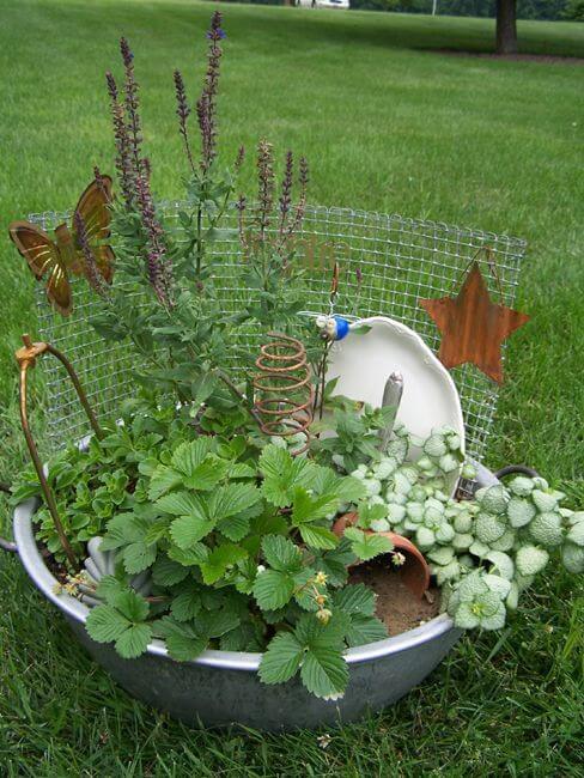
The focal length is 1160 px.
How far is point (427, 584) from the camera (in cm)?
131.5
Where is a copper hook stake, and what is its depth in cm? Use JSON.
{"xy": [28, 363], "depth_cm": 119.1}
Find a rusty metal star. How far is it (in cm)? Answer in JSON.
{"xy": [473, 326], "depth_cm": 143.1}
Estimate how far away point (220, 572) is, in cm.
113.7
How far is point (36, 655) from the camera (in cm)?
135.8
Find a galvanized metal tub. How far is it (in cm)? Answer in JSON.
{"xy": [237, 672], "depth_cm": 114.4}
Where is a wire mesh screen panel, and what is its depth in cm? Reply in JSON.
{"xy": [322, 242], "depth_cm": 162.7}
